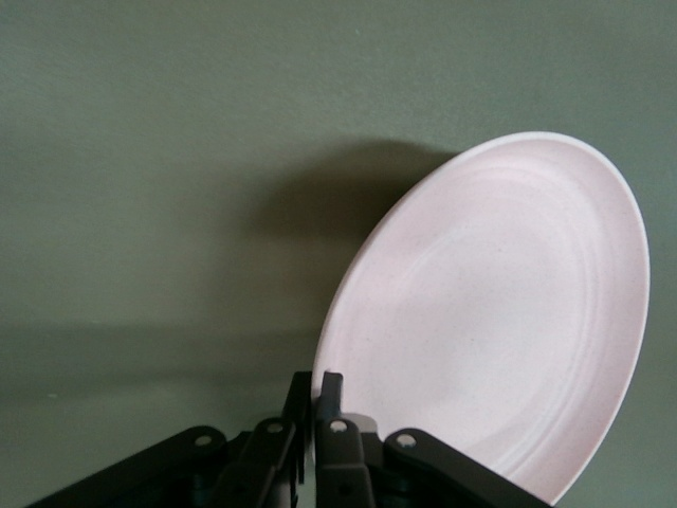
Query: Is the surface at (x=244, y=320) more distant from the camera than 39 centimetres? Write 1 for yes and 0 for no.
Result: 0
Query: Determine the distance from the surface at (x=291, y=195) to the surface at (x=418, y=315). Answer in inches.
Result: 3 inches
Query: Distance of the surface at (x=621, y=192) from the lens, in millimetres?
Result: 184 millimetres
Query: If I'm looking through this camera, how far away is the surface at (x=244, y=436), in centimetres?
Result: 12 centimetres
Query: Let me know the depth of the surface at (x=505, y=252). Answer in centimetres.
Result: 20 centimetres
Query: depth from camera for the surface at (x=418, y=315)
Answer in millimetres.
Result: 193 millimetres
